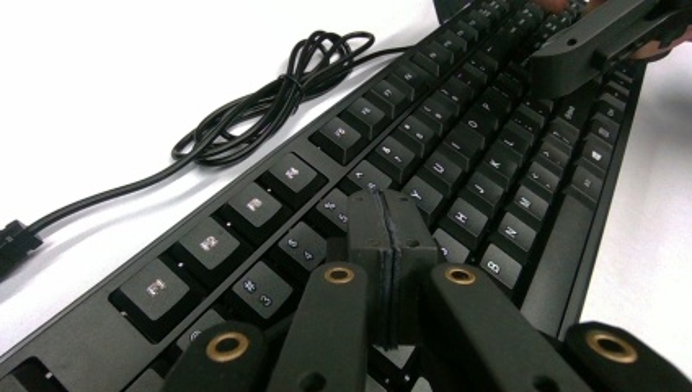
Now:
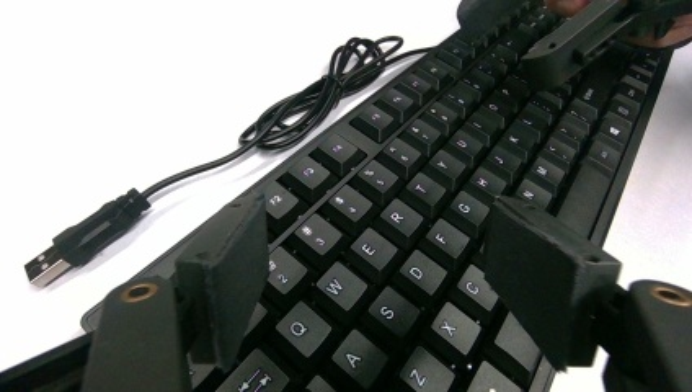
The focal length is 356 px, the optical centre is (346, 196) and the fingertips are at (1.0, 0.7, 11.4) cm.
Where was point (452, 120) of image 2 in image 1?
[428, 138]
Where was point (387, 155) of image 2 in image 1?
[352, 182]
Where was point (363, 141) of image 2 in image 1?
[324, 162]
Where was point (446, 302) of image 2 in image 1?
[419, 378]
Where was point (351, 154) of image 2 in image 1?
[309, 180]
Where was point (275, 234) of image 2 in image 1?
[207, 289]
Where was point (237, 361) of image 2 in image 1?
out of view
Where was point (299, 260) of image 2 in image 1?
[235, 327]
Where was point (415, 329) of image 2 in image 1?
out of view
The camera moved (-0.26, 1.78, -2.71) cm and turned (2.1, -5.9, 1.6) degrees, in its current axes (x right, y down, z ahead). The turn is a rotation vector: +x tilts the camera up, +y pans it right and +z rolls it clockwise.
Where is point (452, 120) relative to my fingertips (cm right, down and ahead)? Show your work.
In image 1: (428, 138)
Lens distortion: small
Without the rotation = (428, 138) rotated by (-2.1, 5.9, -1.6) degrees = (466, 147)
Disparity in y = 147 - 120 = 27 px
Pixels from centre = 147 - 196 = -49 px
Depth = (focal length * move down - pixels from centre * move ahead) / disparity = (356 * 1.78 - (-49) * (-2.71)) / 27 = (633.68 - 132.79) / 27 = 500.89 / 27 = 18.6 cm
Right of the camera = (x - centre x) * depth / focal length = (452 - 346) * 18.6 / 356 = 5.5 cm
Down from the camera = (y - centre y) * depth / focal length = (120 - 196) * 18.6 / 356 = -4.0 cm
From the fingertips = (right, down, depth) - fingertips = (5.5, -4.0, 18.6) - (1.0, 0.7, 11.4) = (4.5, -4.7, 7.2) cm
Between the fingers? no
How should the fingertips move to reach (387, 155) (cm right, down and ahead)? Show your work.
In image 1: (352, 182)
Lens distortion: small
Without the rotation = (352, 182) rotated by (-2.1, 5.9, -1.6) degrees = (389, 194)
Disparity in y = 194 - 155 = 39 px
Pixels from centre = 194 - 196 = -2 px
Depth = (focal length * move down - pixels from centre * move ahead) / disparity = (356 * 1.78 - (-2) * (-2.71)) / 39 = (633.68 - 5.42) / 39 = 628.26 / 39 = 16.1 cm
Right of the camera = (x - centre x) * depth / focal length = (387 - 346) * 16.1 / 356 = 1.9 cm
Down from the camera = (y - centre y) * depth / focal length = (155 - 196) * 16.1 / 356 = -1.9 cm
From the fingertips = (right, down, depth) - fingertips = (1.9, -1.9, 16.1) - (1.0, 0.7, 11.4) = (0.9, -2.6, 4.7) cm
Between the fingers? no
